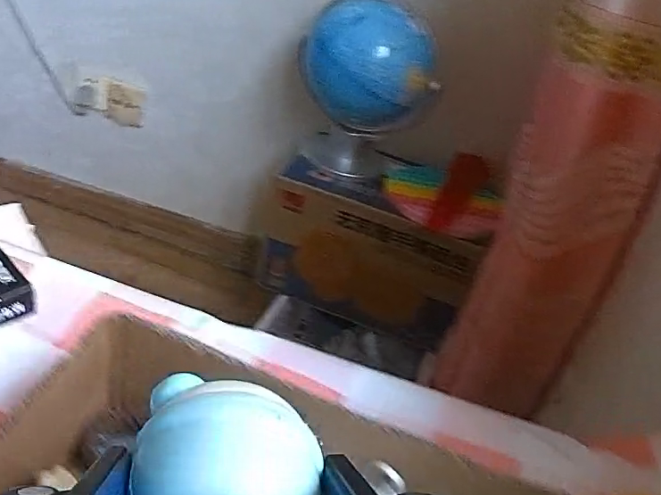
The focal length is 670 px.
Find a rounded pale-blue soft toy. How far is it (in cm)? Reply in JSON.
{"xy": [218, 484], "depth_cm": 11.9}
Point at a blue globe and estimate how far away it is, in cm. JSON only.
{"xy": [373, 61], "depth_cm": 86.9}
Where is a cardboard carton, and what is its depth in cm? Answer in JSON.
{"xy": [377, 244], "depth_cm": 97.0}
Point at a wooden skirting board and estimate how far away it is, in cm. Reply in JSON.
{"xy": [109, 216], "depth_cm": 144.0}
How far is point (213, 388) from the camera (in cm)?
13.9
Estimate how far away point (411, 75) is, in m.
0.879
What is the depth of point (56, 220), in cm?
145.0
